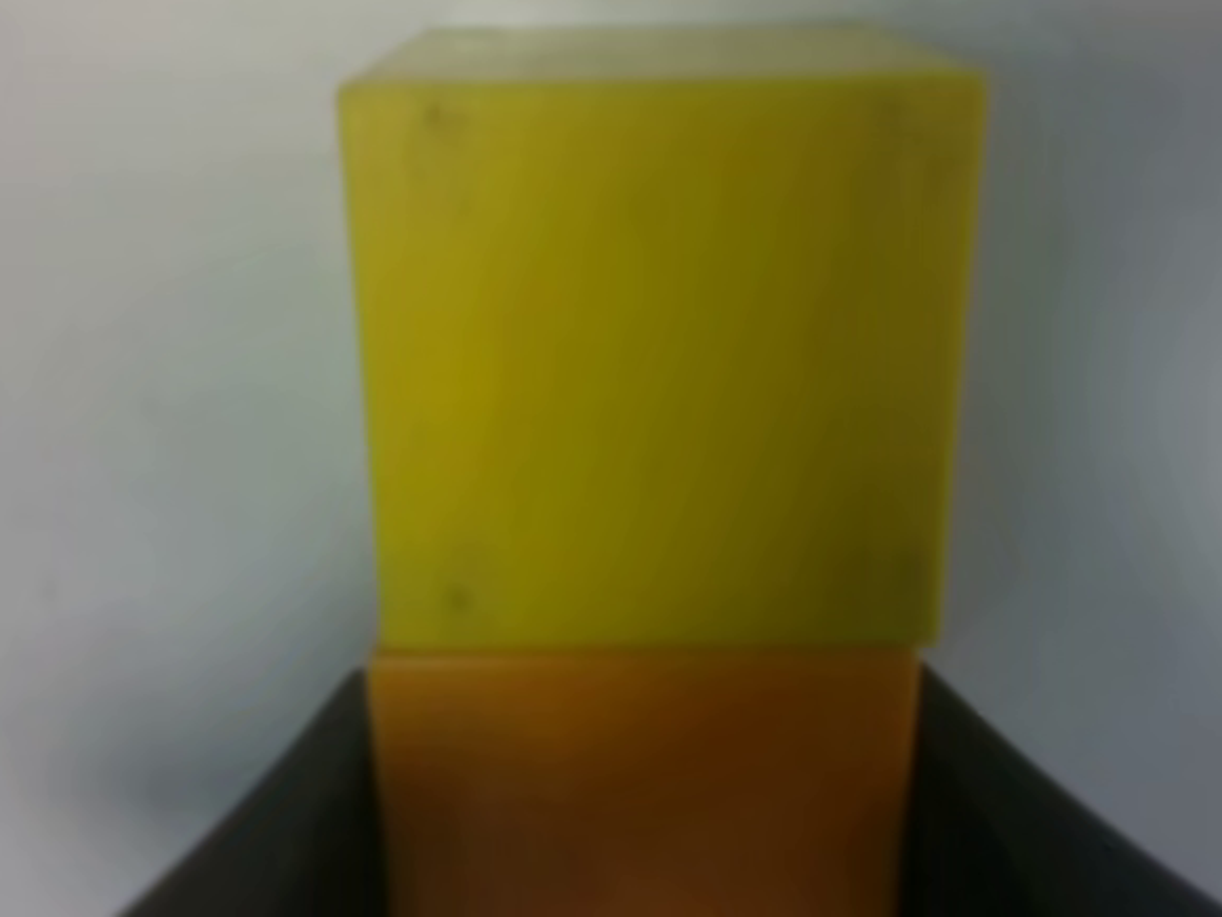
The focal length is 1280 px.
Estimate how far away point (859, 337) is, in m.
0.095
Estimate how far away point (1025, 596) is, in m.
0.137
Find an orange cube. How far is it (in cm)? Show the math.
Location: (638, 779)
Edge pixels: (377, 782), (907, 782)
Apparent size = 907 - 377 = 530 px
Real size ~ 4.4 cm
Depth = focal length * real size / apparent size = 1280 * 4.4 / 530 = 10.6 cm
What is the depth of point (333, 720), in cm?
11.2
